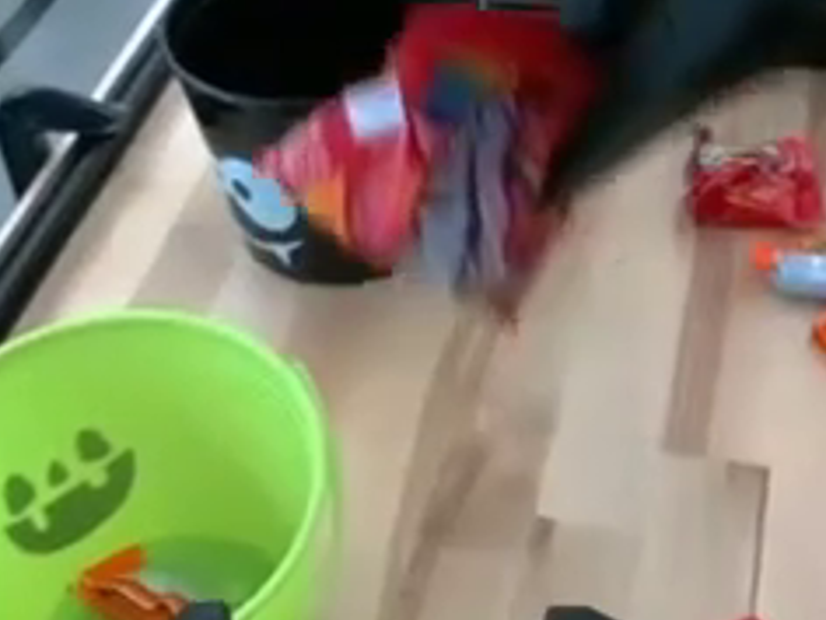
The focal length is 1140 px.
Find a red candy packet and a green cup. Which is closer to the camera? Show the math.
Red candy packet: pixel (750, 183), depth ≈ 54.8 cm
Green cup: pixel (127, 432), depth ≈ 43.7 cm
Compare the depths: 43.7 < 54.8
Answer: green cup
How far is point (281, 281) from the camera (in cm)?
56.7
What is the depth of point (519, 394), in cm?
50.4
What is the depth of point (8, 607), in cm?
42.9
